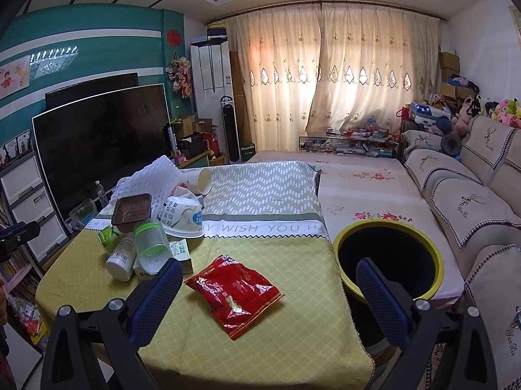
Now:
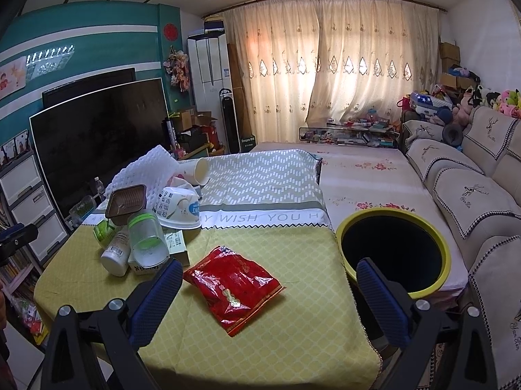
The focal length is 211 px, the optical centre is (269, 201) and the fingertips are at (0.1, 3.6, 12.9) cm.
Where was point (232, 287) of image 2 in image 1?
[234, 294]
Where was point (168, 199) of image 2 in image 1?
[172, 209]
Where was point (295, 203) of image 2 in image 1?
[294, 214]
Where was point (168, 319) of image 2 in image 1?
[171, 322]
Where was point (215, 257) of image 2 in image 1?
[218, 265]
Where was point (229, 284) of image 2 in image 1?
[232, 291]
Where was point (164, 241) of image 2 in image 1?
[169, 249]
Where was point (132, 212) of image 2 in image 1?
[138, 220]
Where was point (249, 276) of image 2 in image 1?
[251, 284]
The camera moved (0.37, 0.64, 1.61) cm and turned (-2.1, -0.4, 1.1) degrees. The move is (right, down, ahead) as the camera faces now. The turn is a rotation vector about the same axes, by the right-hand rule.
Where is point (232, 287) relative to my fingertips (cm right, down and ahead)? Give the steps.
Same point in image 1: (234, 294)
Lens distortion: small
Without the rotation = (234, 294) rotated by (2.1, 0.4, -1.1) degrees = (238, 285)
Disparity in x = 238 - 232 = 6 px, too small to triangulate
Estimated depth ~ 21.9 cm
Right of the camera ~ -4.1 cm
Down from the camera ~ 9.6 cm
Offset = (right, down, depth) - fingertips = (-4.1, 9.6, 21.9) - (0.1, 3.6, 12.9) = (-4.2, 6.0, 9.0) cm
Between the fingers? no
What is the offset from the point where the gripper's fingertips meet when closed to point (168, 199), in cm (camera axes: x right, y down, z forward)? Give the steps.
Same point in image 1: (172, 209)
Lens distortion: small
Without the rotation = (172, 209) rotated by (2.1, 0.4, -1.1) degrees = (174, 203)
Disparity in x = 174 - 168 = 6 px, too small to triangulate
Estimated depth ~ 30.0 cm
Right of the camera ~ -15.6 cm
Down from the camera ~ -0.4 cm
Offset = (right, down, depth) - fingertips = (-15.6, -0.4, 30.0) - (0.1, 3.6, 12.9) = (-15.7, -4.0, 17.1) cm
Between the fingers? no
